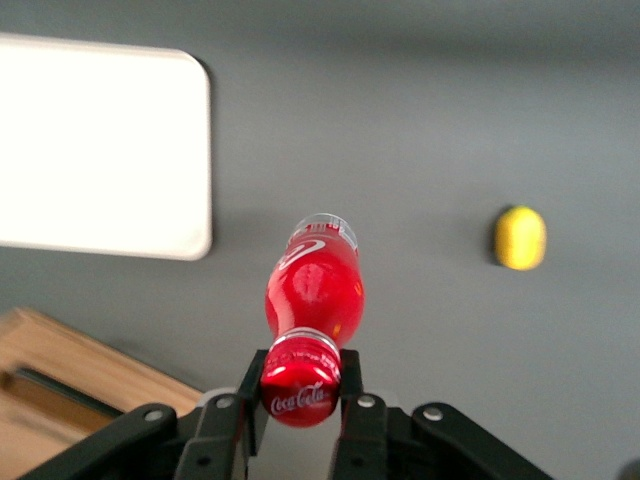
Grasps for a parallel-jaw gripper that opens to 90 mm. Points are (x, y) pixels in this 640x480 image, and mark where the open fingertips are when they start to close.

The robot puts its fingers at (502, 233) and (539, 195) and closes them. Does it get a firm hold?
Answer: No

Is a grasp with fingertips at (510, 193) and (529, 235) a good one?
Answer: No

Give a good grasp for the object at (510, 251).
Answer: [[488, 224], [542, 245]]

